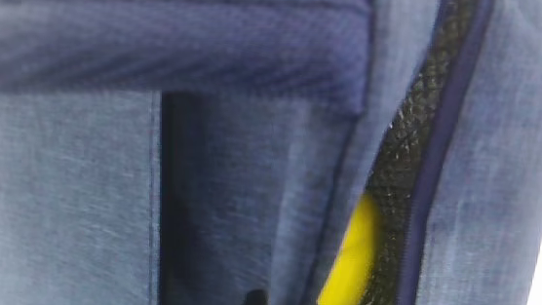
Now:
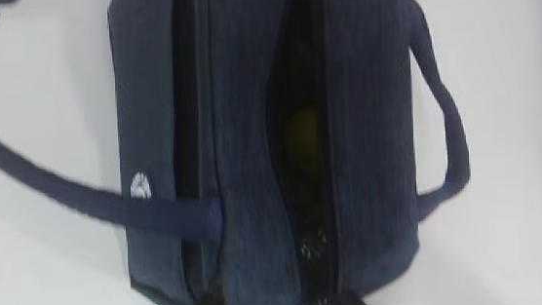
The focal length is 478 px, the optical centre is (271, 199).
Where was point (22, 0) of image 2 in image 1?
out of view
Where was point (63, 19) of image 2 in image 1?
out of view
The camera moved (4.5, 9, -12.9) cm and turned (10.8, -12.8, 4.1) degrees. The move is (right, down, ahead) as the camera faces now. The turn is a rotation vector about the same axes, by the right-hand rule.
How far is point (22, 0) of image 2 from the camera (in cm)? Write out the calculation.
In image 1: out of view, so can't triangulate
Estimated depth ≈ 34.6 cm
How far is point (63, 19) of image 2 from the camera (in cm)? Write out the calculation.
In image 1: out of view, so can't triangulate
Estimated depth ≈ 35.5 cm
